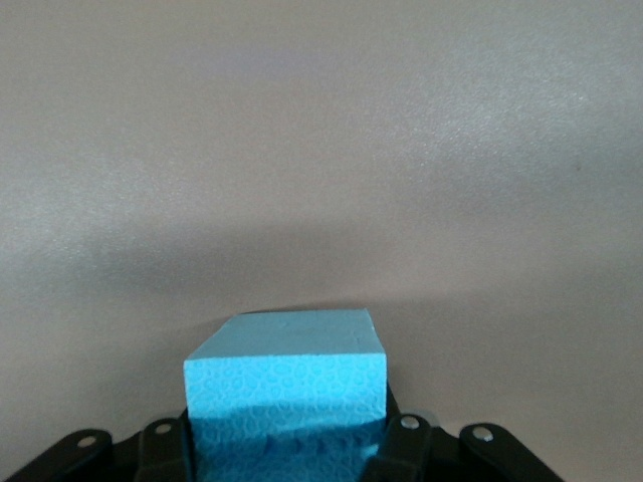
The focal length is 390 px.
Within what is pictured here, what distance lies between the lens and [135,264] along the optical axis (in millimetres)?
169

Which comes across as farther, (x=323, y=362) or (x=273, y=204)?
(x=273, y=204)

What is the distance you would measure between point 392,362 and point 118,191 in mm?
140

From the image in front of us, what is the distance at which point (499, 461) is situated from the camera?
0.310 feet

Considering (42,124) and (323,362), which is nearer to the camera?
(323,362)

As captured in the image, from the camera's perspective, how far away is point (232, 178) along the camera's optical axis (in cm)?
16.3

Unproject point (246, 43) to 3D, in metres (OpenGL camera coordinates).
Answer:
(-0.031, 0.080, -0.155)

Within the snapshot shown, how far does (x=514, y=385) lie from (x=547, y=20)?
0.501 ft

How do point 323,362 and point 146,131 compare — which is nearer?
point 323,362

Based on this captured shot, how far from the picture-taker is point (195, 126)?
160 mm

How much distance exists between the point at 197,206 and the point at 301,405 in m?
0.095

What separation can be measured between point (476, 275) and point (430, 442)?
82mm

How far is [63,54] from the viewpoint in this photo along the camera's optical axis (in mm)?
157

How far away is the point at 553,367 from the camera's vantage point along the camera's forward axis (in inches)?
6.72

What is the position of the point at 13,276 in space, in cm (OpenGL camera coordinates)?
(-13.8, -1.5, -17.1)

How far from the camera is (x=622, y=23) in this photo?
0.151 meters

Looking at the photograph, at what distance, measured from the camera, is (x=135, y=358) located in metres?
0.175

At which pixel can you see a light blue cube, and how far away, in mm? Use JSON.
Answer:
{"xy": [286, 386], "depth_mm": 111}
